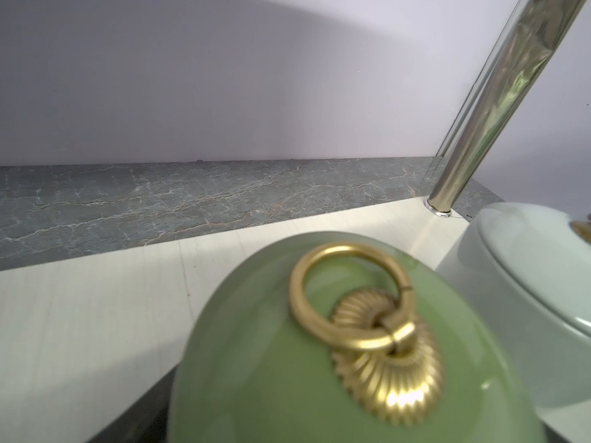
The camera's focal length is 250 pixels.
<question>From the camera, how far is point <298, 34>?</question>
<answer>0.332 meters from the camera.</answer>
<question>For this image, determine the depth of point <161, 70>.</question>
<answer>Its depth is about 0.300 meters.</answer>
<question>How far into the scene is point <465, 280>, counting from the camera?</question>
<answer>Maybe 0.099 meters.</answer>
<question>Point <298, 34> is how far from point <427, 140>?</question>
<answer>My estimate is 0.396 meters.</answer>
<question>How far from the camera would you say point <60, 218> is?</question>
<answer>Maybe 0.248 meters.</answer>
